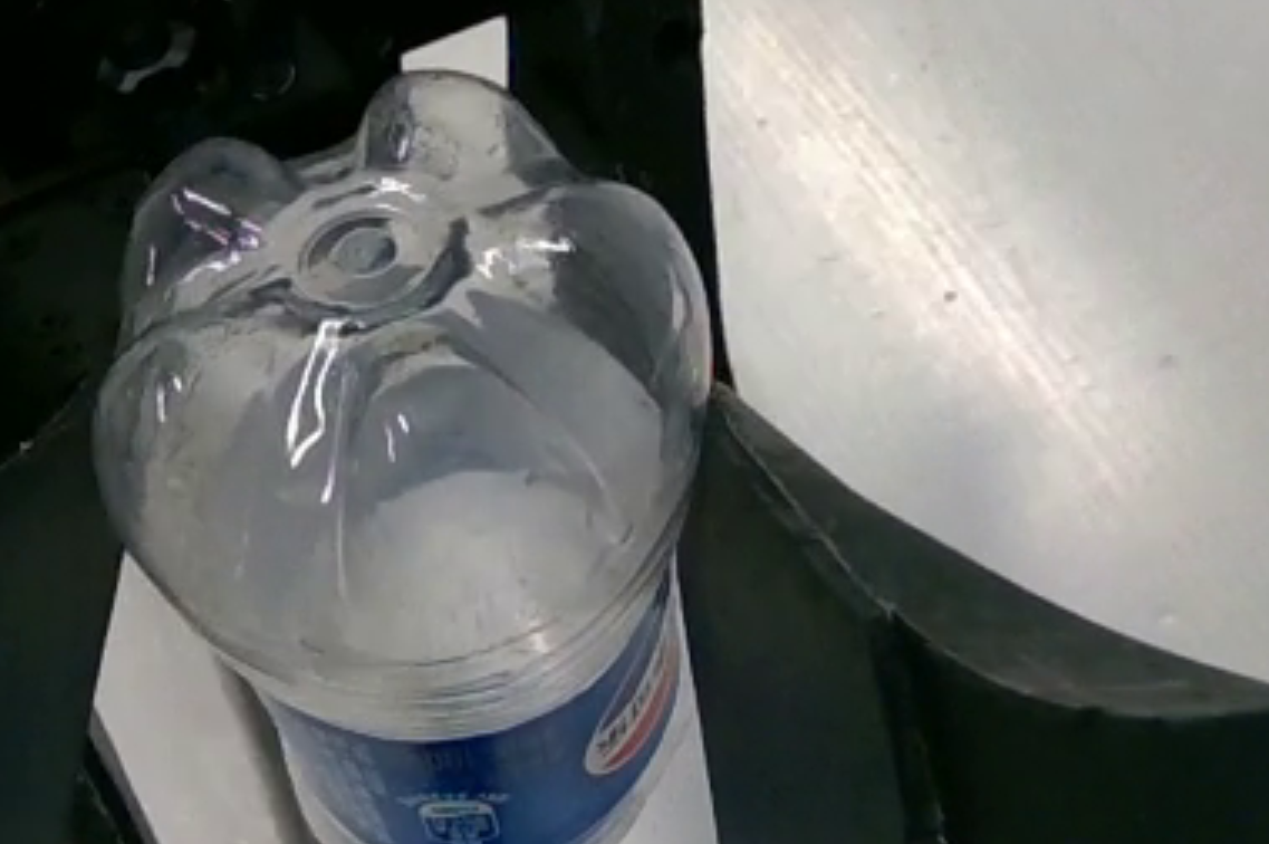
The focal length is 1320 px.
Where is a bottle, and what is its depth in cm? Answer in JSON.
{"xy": [410, 380], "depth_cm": 12.4}
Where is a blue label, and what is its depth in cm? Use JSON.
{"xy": [483, 802], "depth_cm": 14.5}
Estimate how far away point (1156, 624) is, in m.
0.365
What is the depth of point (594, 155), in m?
0.171
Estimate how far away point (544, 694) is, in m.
0.133
